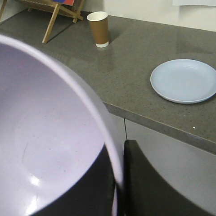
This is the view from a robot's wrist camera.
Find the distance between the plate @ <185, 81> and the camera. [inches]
It's roughly 29.4 inches from the lens.
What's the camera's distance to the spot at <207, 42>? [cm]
It's roughly 90.8 centimetres from the lens.
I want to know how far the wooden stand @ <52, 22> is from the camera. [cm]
About 107.6 centimetres.
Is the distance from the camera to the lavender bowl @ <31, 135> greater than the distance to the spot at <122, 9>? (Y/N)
N
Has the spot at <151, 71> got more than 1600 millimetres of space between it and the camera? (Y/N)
N
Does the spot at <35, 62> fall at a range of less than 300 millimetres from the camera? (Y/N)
Y
